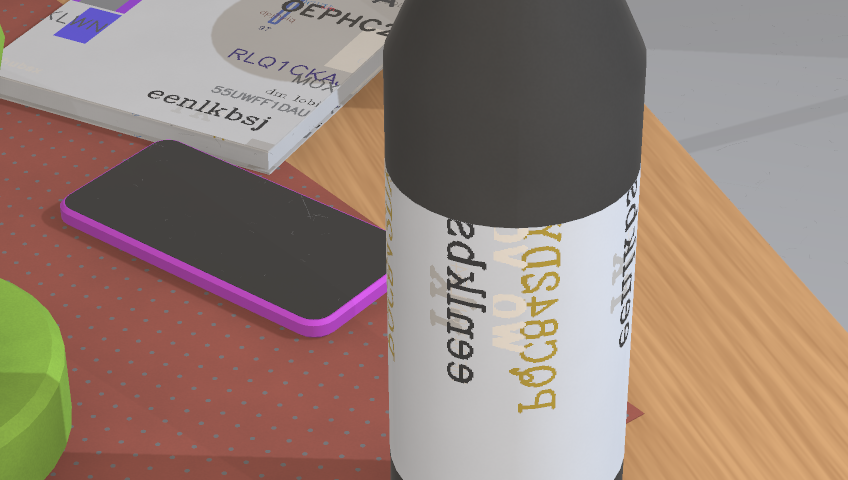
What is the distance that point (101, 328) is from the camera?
33.27 inches

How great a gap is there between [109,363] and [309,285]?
0.270 ft

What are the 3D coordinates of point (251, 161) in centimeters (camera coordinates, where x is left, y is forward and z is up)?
(7.2, 93.7, 3.3)

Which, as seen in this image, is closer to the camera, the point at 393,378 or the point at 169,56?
the point at 393,378

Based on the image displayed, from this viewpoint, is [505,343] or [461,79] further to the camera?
[505,343]

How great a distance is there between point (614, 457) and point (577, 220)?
103mm

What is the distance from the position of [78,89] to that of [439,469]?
1.139 feet

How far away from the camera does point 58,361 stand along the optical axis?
77.4cm

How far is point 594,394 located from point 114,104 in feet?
1.159

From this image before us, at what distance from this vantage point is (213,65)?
0.986 metres

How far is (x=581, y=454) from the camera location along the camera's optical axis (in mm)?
687

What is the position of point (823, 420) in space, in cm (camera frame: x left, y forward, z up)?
(-14.3, 79.8, -6.5)

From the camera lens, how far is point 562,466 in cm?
68.5

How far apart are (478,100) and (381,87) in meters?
0.385

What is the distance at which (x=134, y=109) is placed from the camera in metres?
0.955

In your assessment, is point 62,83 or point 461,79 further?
point 62,83

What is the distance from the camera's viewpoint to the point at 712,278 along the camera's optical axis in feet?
2.856

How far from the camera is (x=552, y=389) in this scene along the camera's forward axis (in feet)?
2.185

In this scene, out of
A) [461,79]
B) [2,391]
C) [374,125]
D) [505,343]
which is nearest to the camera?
[461,79]

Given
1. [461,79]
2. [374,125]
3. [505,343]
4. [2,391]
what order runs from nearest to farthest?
[461,79] < [505,343] < [2,391] < [374,125]

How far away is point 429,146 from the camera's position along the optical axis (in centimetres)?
62.7

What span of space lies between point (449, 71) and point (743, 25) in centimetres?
236.2

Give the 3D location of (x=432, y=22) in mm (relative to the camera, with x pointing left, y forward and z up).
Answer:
(-2, 617, 60)
